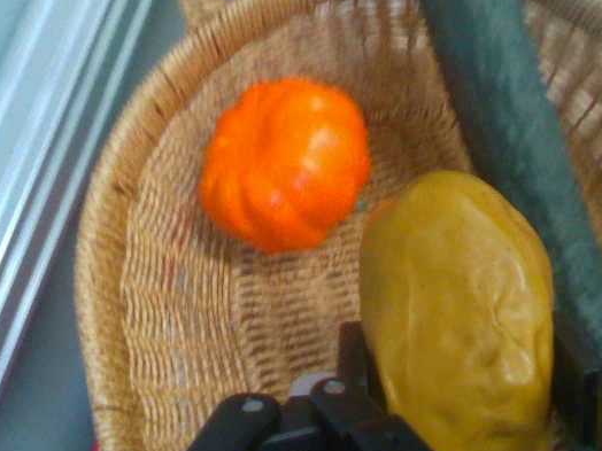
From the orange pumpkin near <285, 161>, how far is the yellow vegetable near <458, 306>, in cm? 15.3 cm
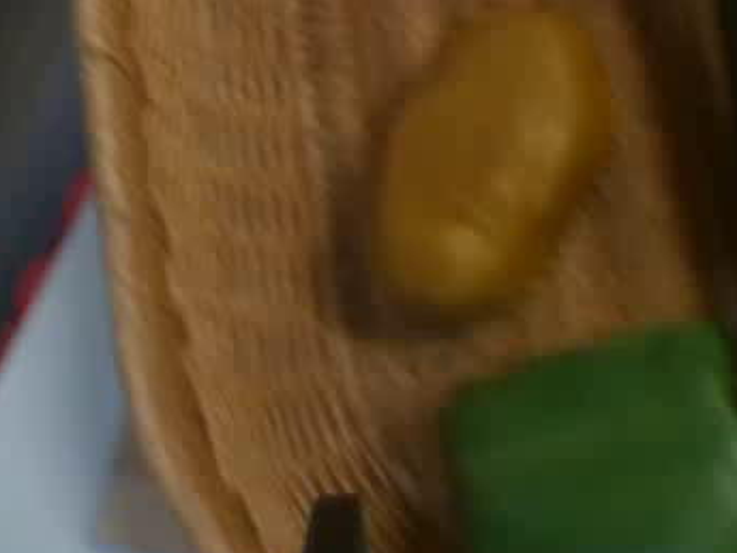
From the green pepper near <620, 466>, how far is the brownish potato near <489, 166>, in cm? 8.1 cm
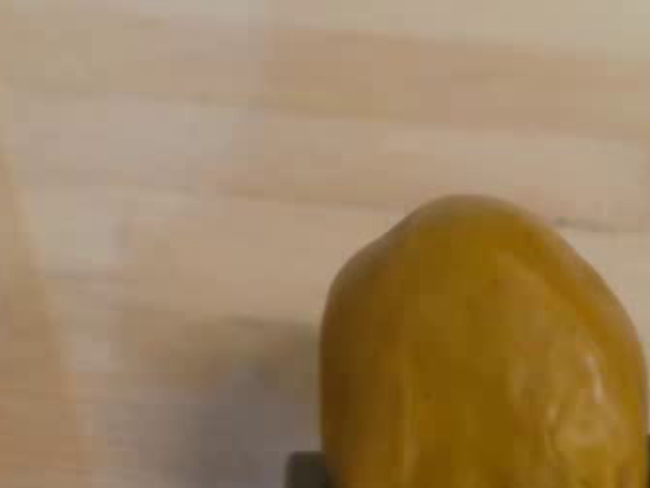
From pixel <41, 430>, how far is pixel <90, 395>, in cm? 1.3 cm
